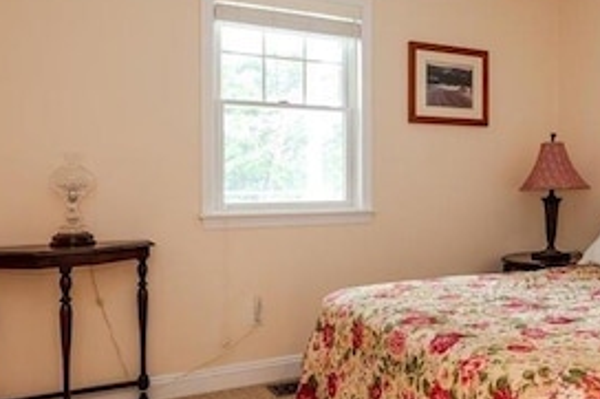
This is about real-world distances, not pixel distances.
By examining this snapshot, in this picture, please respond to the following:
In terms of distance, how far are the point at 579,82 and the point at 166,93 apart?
8.76 feet

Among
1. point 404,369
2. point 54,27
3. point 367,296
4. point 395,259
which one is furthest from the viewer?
point 395,259

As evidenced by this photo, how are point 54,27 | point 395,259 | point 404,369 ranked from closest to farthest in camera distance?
1. point 404,369
2. point 54,27
3. point 395,259

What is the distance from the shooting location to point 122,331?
331 cm

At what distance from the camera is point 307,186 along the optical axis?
12.2 ft

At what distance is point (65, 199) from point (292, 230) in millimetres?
1148

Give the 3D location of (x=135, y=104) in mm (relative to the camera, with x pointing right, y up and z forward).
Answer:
(-786, 475, 3310)

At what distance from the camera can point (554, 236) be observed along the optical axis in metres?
3.95

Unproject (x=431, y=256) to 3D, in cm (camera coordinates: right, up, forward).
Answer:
(85, -36, 394)

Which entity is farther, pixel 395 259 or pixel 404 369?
pixel 395 259

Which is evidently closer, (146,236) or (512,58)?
(146,236)

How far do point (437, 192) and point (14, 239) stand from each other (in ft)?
7.61

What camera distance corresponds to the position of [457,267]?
13.1 ft

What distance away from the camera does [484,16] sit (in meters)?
4.03

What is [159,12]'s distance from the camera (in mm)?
3336

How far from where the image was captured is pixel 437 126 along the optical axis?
155 inches

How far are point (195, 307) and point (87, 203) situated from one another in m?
0.74

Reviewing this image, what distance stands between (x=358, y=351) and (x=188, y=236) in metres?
1.38

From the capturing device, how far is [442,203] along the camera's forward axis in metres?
3.96

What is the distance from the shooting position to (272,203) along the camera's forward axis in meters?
3.61

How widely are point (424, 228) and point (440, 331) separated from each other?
1.98 metres

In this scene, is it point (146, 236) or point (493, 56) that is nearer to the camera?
point (146, 236)

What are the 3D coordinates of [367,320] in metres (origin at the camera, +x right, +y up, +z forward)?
(0.26, -0.44, 2.32)
